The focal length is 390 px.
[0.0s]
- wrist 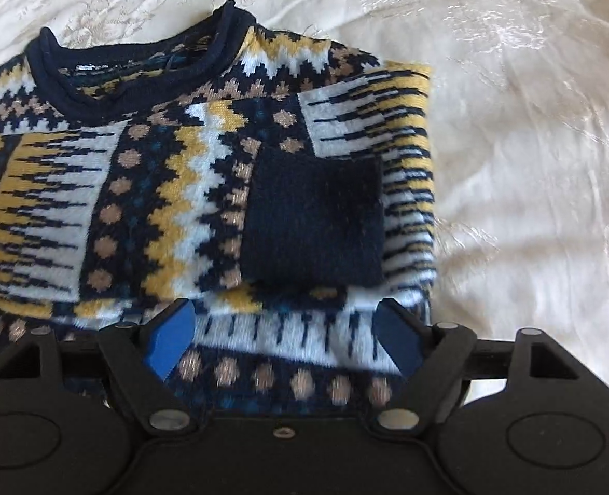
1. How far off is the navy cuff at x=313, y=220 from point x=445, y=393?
128 mm
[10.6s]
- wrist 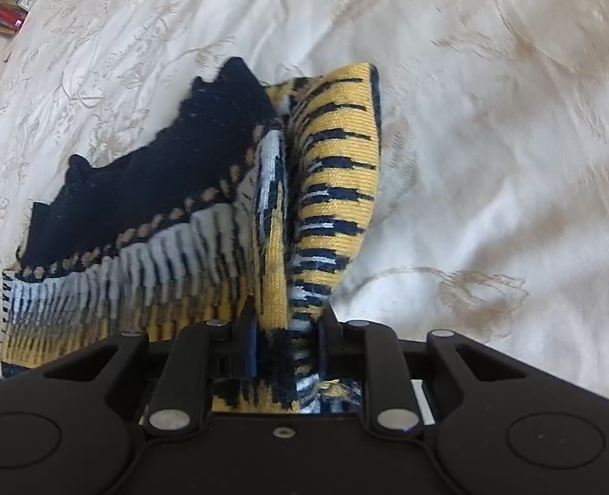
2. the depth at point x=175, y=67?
285 mm
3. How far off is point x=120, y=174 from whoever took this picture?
280 mm
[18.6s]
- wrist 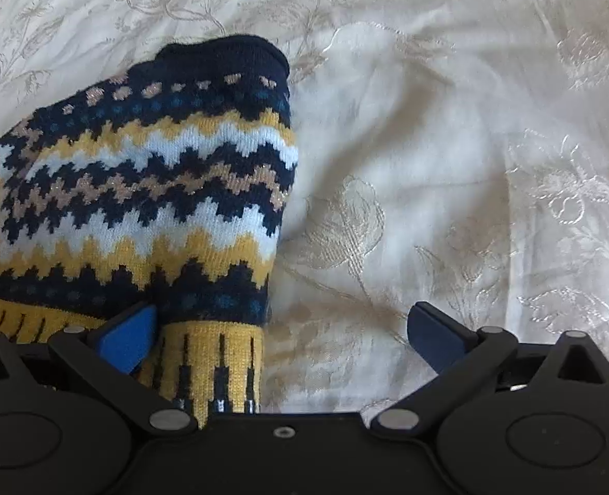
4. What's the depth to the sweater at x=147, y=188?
157 mm
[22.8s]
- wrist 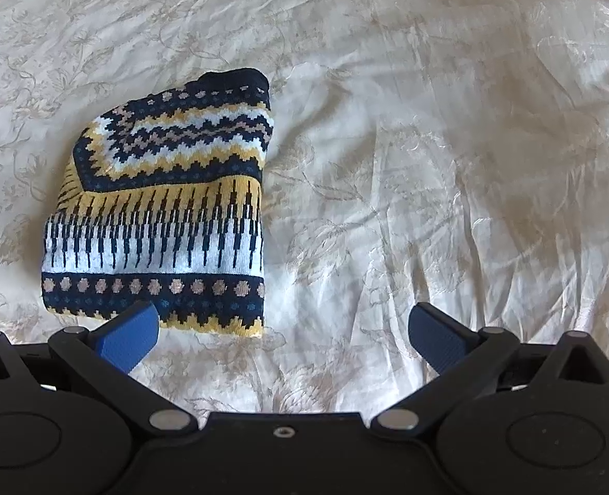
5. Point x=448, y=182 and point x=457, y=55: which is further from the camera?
point x=457, y=55
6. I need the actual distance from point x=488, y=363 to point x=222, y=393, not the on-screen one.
275 mm
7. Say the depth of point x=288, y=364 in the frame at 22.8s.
317 mm
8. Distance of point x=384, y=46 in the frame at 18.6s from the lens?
227 mm
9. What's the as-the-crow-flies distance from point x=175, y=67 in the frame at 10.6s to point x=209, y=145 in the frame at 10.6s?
119 mm
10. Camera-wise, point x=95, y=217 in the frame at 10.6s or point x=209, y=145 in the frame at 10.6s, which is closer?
point x=209, y=145 in the frame at 10.6s
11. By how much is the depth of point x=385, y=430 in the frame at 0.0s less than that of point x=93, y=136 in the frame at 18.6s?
123 mm
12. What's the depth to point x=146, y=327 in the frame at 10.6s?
223 mm
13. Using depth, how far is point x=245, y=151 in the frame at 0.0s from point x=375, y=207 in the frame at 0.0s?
73 mm
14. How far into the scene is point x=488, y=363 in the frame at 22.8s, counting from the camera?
75 mm
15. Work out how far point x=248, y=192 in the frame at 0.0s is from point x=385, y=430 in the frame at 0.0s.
151 mm
